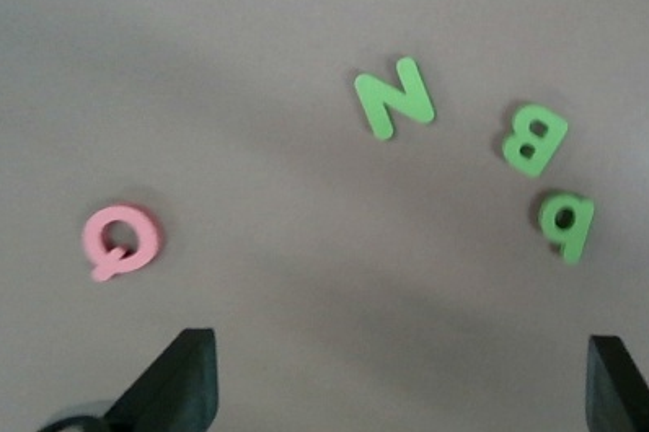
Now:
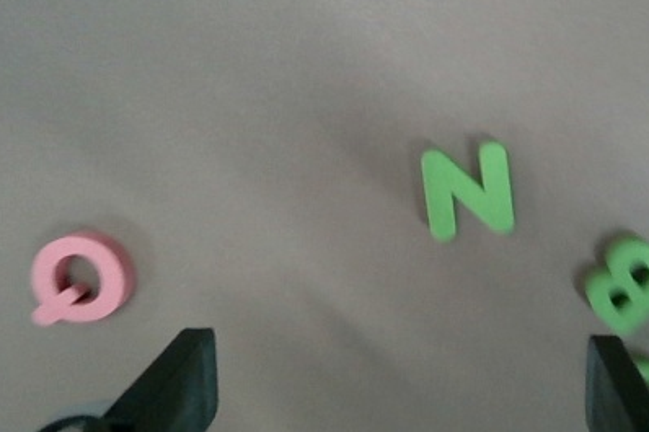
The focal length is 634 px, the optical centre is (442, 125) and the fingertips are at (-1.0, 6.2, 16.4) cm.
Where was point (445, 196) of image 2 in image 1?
[379, 106]
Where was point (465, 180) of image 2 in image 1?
[390, 90]
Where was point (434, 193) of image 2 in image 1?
[370, 105]
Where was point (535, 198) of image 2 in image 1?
[446, 91]
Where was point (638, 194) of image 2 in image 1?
[521, 70]
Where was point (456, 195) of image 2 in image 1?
[387, 103]
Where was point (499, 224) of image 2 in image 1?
[424, 117]
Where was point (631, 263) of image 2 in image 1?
[529, 122]
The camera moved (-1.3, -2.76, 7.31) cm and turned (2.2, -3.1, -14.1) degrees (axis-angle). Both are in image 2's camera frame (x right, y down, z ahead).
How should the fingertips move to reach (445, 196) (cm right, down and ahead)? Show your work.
Match in image 1: (379, 106)
Lens distortion: small
Without the rotation = (379, 106) rotated by (-2.2, 3.1, 14.1) degrees = (417, 120)
Disparity in y = 120 - 196 = -76 px
Pixels from centre = 120 - 125 = -5 px
Depth = (focal length · move down - pixels from centre · move ahead) / disparity = (634 · (-2.76) - (-5) · 7.31) / (-76) = (-1749.84 - (-36.55)) / (-76) = -1713.29 / (-76) = 22.5 cm
Right of the camera = (x - centre x) · depth / focal length = (445 - 442) · 22.5 / 634 = 0.1 cm
Down from the camera = (y - centre y) · depth / focal length = (196 - 125) · 22.5 / 634 = 2.5 cm
Offset = (right, down, depth) - fingertips = (0.1, 2.5, 22.5) - (-1.0, 6.2, 16.4) = (1.1, -3.7, 6.1) cm
Between the fingers? no
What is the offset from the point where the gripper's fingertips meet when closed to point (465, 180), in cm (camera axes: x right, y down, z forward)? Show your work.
Match in image 1: (390, 90)
Lens distortion: small
Without the rotation = (390, 90) rotated by (-2.2, 3.1, 14.1) degrees = (431, 107)
Disparity in y = 107 - 180 = -73 px
Pixels from centre = 107 - 125 = -18 px
Depth = (focal length · move down - pixels from centre · move ahead) / disparity = (634 · (-2.76) - (-18) · 7.31) / (-73) = (-1749.84 - (-131.58)) / (-73) = -1618.26 / (-73) = 22.2 cm
Right of the camera = (x - centre x) · depth / focal length = (465 - 442) · 22.2 / 634 = 0.8 cm
Down from the camera = (y - centre y) · depth / focal length = (180 - 125) · 22.2 / 634 = 1.9 cm
Offset = (right, down, depth) - fingertips = (0.8, 1.9, 22.2) - (-1.0, 6.2, 16.4) = (1.8, -4.3, 5.8) cm
Between the fingers? no
